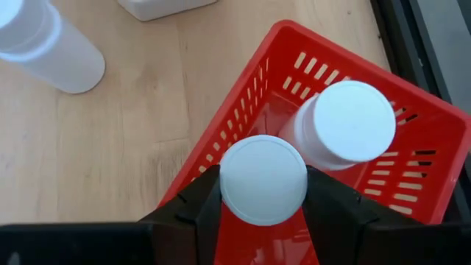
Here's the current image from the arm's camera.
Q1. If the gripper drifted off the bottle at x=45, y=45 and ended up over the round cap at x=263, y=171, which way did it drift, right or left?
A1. right

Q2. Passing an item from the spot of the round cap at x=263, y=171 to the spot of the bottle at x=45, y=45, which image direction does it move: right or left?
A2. left

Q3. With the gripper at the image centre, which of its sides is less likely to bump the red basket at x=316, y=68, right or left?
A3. left

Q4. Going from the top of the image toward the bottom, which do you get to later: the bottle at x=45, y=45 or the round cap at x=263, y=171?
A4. the round cap

